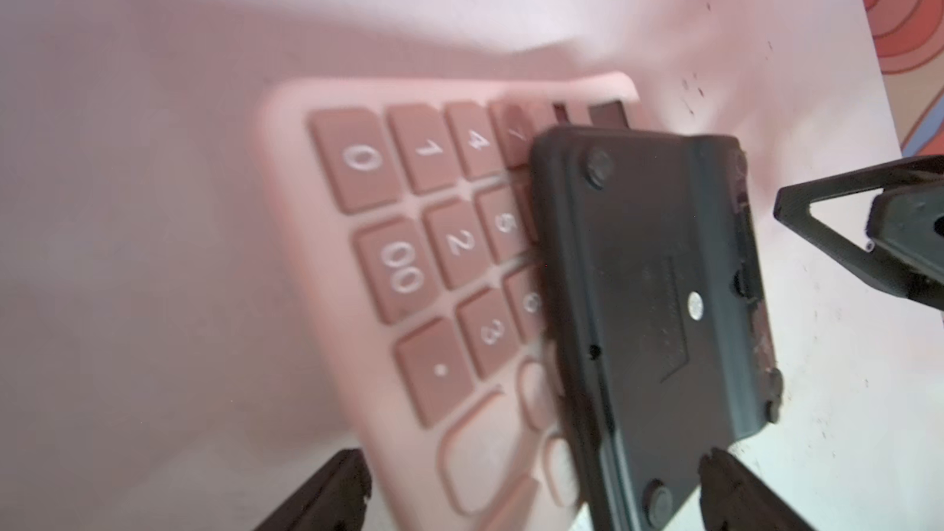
### Give me the in-plane correction for aiming the gripper at the pink plastic calculator at pixel (403,269). I need it in mm.
To point right at the pink plastic calculator at pixel (403,269), I need to shift 27mm left and 46mm up.

### How far does the hand need to go straight ahead to be even with the pink plastic calculator at pixel (403,269) (mm)?
Ignoring sideways offset, the pink plastic calculator at pixel (403,269) is ahead of the fingertips along the approach axis by 11mm.

